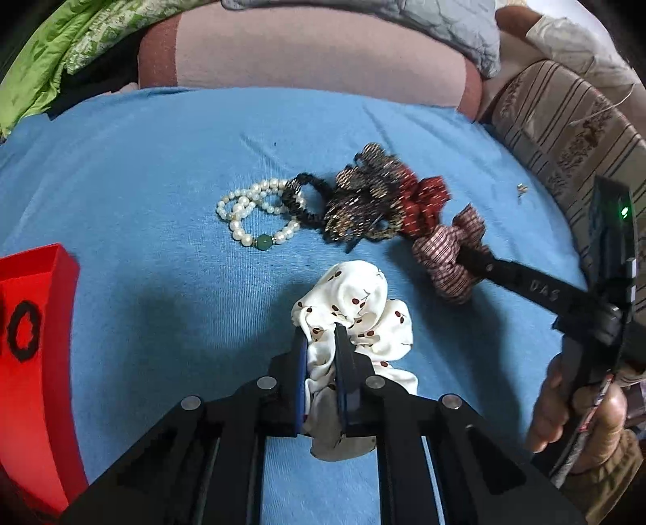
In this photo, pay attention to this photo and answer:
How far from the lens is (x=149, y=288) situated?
14.7cm

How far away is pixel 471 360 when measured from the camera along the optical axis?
0.17m

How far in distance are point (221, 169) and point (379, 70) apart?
39.1 centimetres

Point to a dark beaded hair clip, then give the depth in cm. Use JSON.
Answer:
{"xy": [363, 201], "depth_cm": 18.1}

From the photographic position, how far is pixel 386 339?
0.12m

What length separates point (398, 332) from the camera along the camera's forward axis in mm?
121

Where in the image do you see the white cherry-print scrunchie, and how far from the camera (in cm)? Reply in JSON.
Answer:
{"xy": [355, 299], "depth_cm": 11.6}

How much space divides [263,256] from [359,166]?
101 millimetres

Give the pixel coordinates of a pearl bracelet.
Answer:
(250, 213)

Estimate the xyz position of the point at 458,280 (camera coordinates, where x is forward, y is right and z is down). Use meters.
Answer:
(0.172, 0.107, 0.008)

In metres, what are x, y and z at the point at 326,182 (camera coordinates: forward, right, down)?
(0.221, 0.005, -0.081)

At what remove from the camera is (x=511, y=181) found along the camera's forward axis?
349 mm

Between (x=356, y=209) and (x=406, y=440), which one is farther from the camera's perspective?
(x=356, y=209)

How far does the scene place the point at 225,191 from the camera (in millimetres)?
202

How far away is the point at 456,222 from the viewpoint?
183mm

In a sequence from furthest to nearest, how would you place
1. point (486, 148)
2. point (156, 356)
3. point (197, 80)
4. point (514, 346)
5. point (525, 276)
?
point (486, 148), point (197, 80), point (514, 346), point (156, 356), point (525, 276)

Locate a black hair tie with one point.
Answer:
[24, 329]

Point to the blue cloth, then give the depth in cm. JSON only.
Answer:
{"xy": [141, 181], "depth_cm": 18.8}

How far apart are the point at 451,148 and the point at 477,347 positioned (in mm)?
323

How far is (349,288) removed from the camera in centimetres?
11.5

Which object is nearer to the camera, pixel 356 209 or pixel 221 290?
pixel 221 290

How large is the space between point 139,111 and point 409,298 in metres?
0.45
